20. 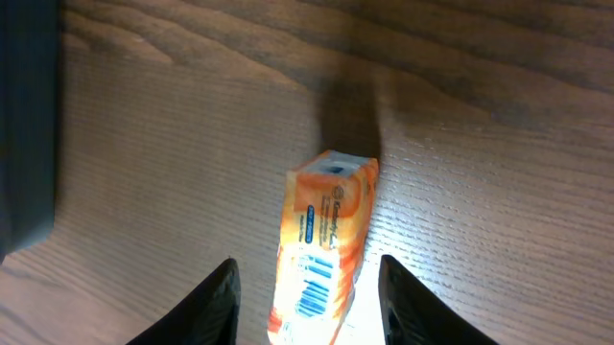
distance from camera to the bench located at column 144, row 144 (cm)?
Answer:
18.8cm
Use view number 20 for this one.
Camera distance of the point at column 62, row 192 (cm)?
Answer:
21.9cm
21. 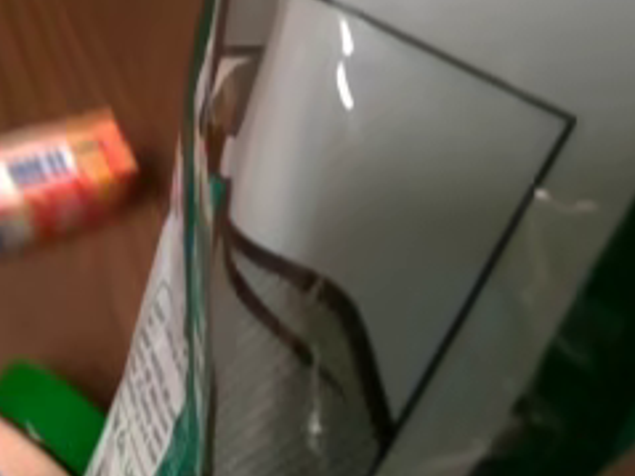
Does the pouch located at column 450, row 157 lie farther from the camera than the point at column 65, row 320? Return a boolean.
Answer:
false
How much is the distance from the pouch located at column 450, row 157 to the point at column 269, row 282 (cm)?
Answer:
2.0cm
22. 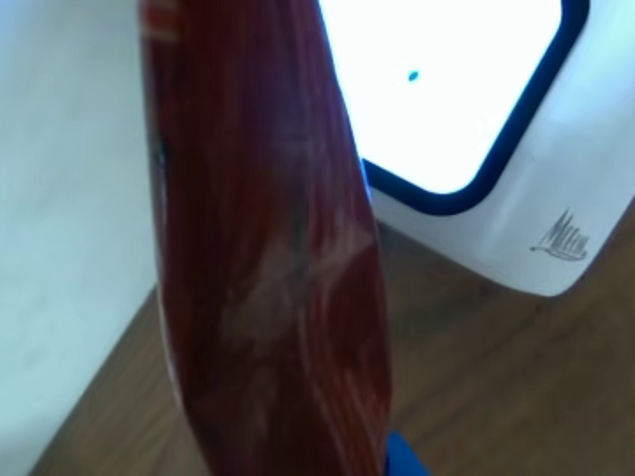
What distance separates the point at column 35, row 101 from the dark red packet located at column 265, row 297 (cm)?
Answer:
17.8cm
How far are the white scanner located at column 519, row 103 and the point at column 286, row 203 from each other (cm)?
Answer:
10.5cm
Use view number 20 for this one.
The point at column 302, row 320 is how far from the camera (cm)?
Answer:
11.6cm
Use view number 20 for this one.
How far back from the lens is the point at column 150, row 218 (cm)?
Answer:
19.9cm
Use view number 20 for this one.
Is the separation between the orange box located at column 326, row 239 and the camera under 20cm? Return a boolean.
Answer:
true
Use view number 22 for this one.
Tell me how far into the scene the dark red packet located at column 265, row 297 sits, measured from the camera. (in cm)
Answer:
6.1cm
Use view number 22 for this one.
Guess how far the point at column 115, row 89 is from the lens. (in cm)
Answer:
21.9cm
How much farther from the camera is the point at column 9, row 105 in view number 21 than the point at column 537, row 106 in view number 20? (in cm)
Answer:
29.4cm
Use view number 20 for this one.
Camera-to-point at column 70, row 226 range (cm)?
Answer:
22.4cm
